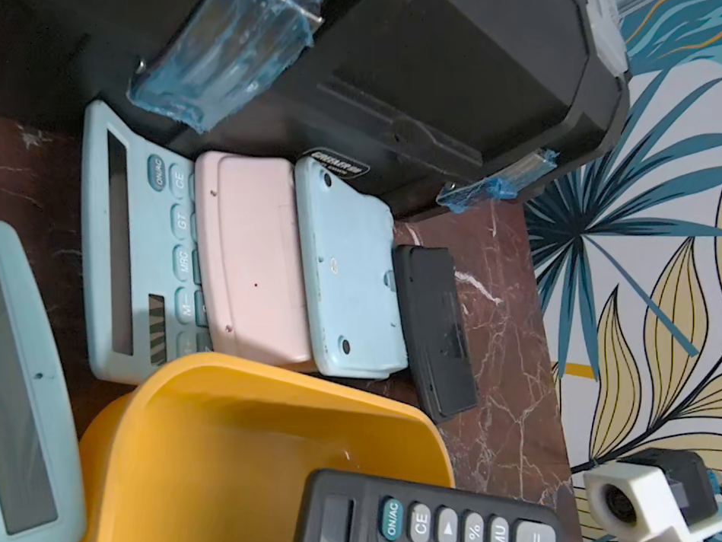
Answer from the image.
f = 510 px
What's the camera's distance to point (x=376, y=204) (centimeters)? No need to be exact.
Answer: ~37 centimeters
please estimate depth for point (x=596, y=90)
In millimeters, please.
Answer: ~365 millimeters
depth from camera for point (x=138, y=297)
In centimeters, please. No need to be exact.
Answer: ~23 centimeters
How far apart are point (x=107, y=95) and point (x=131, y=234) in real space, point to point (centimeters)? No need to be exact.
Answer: ~6 centimeters
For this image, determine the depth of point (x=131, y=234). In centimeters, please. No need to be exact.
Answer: ~23 centimeters
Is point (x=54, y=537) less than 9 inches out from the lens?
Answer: yep
